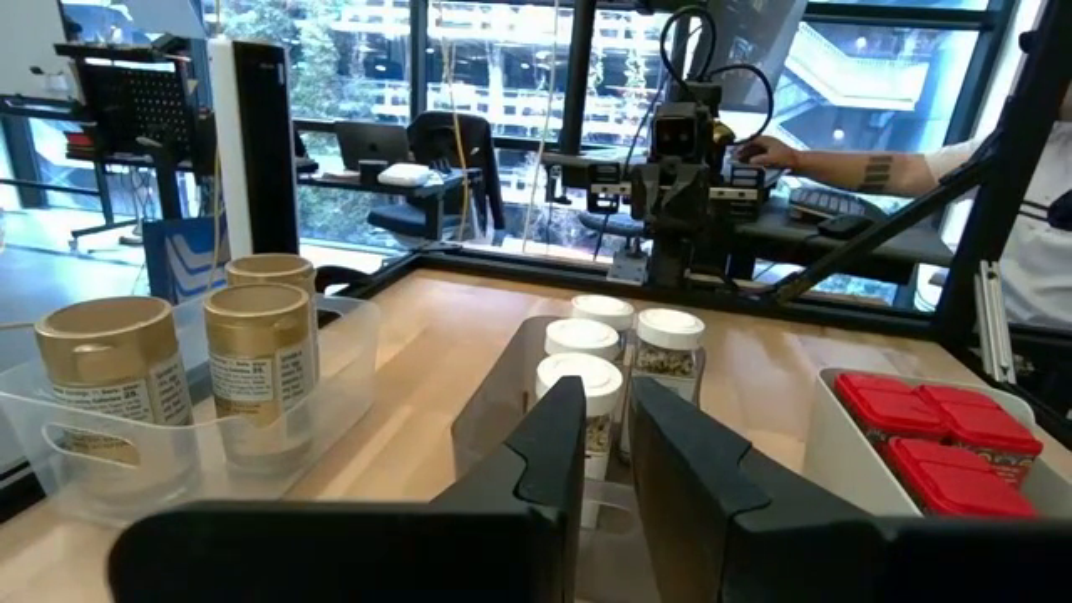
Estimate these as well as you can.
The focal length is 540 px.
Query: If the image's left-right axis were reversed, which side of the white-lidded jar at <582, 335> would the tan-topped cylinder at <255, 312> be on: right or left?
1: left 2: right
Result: 2: right
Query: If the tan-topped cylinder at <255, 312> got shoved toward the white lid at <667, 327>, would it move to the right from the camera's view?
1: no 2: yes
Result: 2: yes
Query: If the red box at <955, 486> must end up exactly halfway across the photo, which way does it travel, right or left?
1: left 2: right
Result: 1: left
